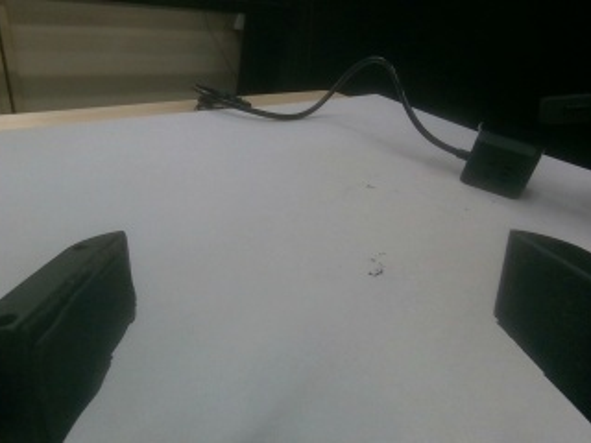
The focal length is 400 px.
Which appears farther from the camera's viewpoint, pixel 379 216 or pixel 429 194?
pixel 429 194

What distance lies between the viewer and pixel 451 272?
278 mm

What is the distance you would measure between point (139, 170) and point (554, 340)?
30.9 centimetres

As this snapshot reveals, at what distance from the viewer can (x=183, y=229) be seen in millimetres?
265

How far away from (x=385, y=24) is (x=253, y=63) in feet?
2.307

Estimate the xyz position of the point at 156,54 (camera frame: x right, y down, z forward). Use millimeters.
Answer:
(-534, -639, 1503)

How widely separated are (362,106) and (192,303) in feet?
1.616

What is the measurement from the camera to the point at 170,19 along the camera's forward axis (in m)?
1.483

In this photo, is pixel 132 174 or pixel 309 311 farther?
pixel 132 174

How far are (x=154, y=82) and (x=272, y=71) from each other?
0.479 m

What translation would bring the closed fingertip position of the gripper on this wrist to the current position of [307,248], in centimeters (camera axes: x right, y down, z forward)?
(0.4, 1.1, 15.9)

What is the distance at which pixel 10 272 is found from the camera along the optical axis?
20.3cm

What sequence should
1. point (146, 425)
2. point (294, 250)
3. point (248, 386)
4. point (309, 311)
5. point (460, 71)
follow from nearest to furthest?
point (146, 425) → point (248, 386) → point (309, 311) → point (294, 250) → point (460, 71)

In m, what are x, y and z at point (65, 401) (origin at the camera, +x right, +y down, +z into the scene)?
(-0.037, 0.029, 0.062)

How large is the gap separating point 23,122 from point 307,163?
0.303m

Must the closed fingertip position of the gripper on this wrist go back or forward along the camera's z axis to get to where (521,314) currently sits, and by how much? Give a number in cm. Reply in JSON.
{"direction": "back", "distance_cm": 2.8}

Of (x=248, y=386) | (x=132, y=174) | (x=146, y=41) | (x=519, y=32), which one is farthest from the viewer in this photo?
(x=146, y=41)

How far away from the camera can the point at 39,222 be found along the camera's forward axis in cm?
24.3

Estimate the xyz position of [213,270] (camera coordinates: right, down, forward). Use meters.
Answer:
(-0.049, 0.029, 0.236)

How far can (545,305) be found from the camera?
3.13 inches

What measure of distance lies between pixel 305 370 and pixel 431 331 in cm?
8.0

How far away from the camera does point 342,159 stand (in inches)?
16.53

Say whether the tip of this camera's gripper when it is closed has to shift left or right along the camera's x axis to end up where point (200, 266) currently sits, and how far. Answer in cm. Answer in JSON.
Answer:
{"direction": "left", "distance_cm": 6.1}

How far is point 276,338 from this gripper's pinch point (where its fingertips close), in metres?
0.101

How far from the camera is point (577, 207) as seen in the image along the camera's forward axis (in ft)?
1.379

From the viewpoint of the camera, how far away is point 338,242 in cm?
28.6

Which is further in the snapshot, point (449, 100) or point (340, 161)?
point (449, 100)
